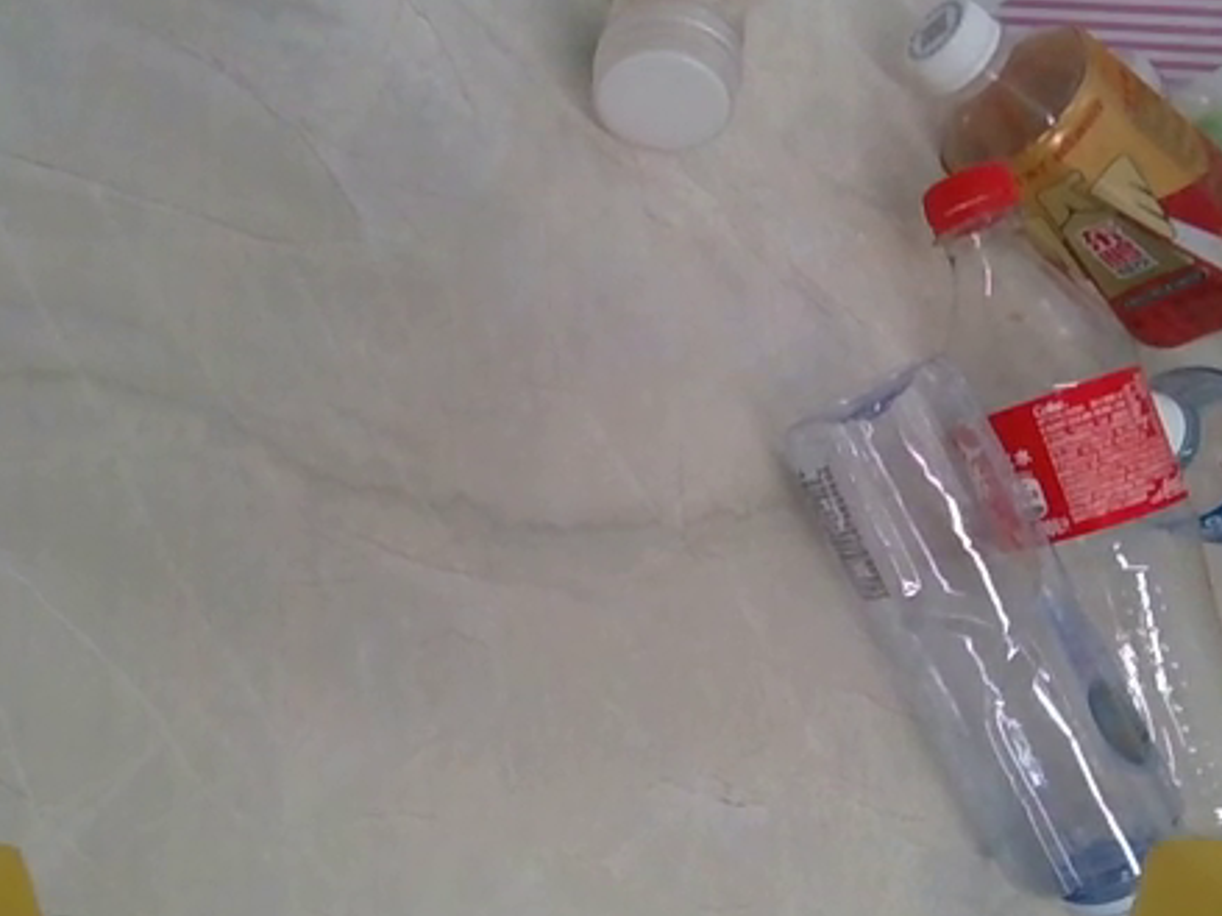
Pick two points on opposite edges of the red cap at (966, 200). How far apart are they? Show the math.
Physical size ≈ 3.1 cm
Opposite edges: (928, 220), (1015, 177)
Apparent size = √((1015 - 928)² + (220 - 177)²) = 97 px
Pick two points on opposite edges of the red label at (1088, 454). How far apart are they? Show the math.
Physical size ≈ 4.4 cm
Opposite edges: (1064, 391), (1115, 524)
Apparent size = √((1115 - 1064)² + (524 - 391)²) = 142 px
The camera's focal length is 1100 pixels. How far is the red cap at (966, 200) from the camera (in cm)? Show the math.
Depth = focal length · physical size / apparent size = 1100 · 3.1 / 97 = 35.2 cm
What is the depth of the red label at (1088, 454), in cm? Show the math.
Depth = focal length · physical size / apparent size = 1100 · 4.4 / 142 = 34.1 cm
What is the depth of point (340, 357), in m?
0.254
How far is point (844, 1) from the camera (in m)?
0.422
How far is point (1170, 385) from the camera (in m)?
0.411
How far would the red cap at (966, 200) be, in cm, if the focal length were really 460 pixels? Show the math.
Depth = focal length · physical size / apparent size = 460 · 3.1 / 97 = 14.7 cm
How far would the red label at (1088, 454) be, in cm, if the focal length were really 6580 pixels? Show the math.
Depth = focal length · physical size / apparent size = 6580 · 4.4 / 142 = 203.9 cm
